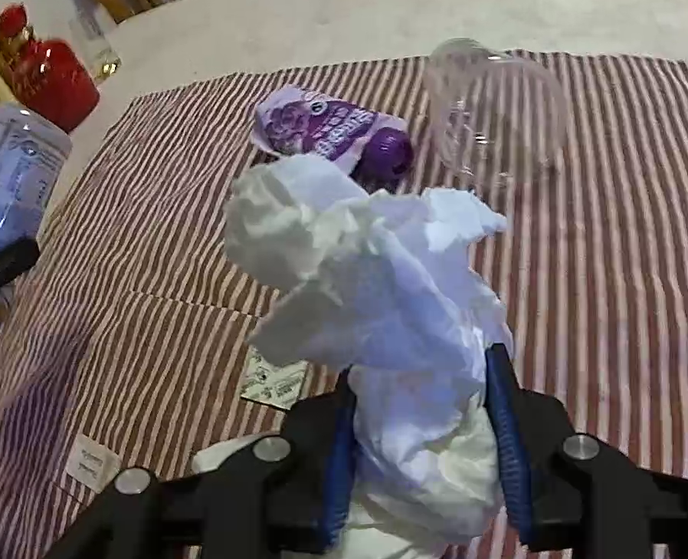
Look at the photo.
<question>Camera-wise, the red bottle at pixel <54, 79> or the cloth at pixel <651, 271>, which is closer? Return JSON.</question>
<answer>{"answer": "cloth"}</answer>
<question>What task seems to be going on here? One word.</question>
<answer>Tidying</answer>
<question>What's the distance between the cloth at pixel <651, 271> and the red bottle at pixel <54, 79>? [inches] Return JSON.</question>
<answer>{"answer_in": 25.3}</answer>
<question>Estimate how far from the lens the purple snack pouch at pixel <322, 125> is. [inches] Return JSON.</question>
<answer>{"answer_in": 11.5}</answer>
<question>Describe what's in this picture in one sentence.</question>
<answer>A black gripper with blue pads holds a crumpled white wad over a striped cloth, with a purple pouch, a clear container, small packets, a bottle and a red object around it.</answer>
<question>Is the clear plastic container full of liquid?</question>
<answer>No, the clear container looks empty.</answer>
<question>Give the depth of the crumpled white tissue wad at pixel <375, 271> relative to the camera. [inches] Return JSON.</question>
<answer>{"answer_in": 3.5}</answer>
